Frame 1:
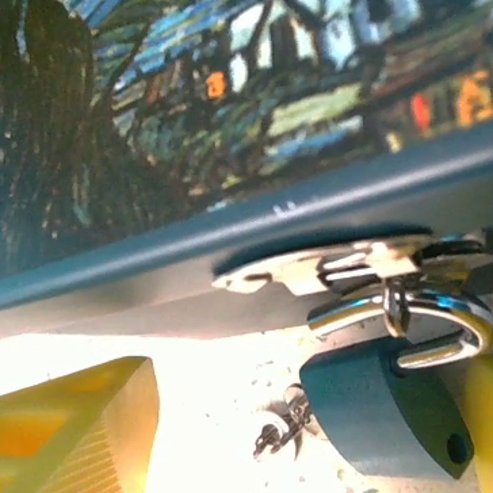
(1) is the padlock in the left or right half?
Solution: Right
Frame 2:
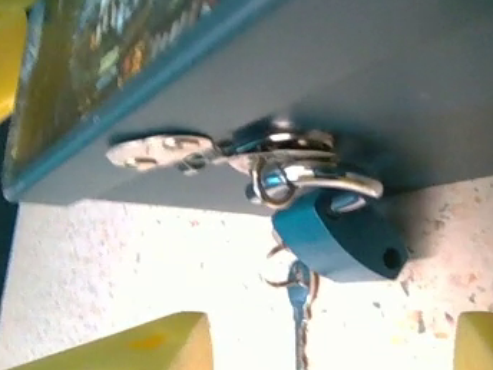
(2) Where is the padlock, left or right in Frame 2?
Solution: Right
